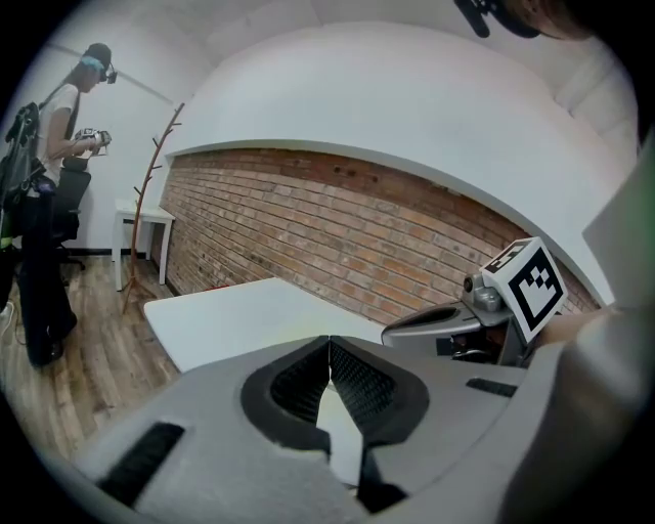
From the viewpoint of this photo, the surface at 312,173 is 73.5 centimetres away.
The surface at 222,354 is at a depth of 24.7 centimetres.
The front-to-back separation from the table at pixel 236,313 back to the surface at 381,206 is 25.3 centimetres.
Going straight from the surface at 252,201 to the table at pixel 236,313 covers 71.4 centimetres.
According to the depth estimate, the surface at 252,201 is 85.0 centimetres from the camera.
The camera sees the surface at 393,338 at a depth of 14.2 centimetres.
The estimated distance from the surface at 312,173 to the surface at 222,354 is 81.6 centimetres.
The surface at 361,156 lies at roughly 58.6 centimetres from the camera.
